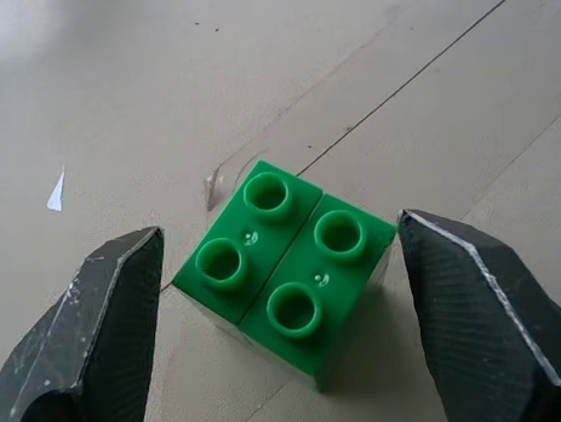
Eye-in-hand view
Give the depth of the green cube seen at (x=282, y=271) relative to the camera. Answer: 9.5cm
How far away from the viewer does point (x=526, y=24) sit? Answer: 15.5cm
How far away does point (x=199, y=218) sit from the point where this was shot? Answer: 14.0cm
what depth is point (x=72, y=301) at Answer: 6.8cm
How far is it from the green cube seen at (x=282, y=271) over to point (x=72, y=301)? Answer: 4.1cm
